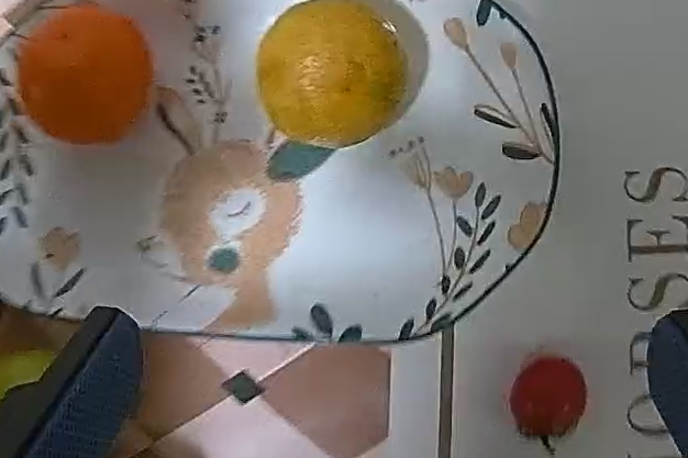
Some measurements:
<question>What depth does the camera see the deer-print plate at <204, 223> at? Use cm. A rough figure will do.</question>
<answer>28cm.</answer>
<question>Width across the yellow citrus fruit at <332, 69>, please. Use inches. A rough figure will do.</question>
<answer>2in.</answer>
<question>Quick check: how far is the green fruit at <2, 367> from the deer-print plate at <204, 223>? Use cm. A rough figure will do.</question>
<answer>11cm.</answer>
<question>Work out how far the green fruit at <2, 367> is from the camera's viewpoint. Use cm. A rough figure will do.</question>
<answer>23cm.</answer>
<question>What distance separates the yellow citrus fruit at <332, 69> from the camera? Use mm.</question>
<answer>242mm.</answer>
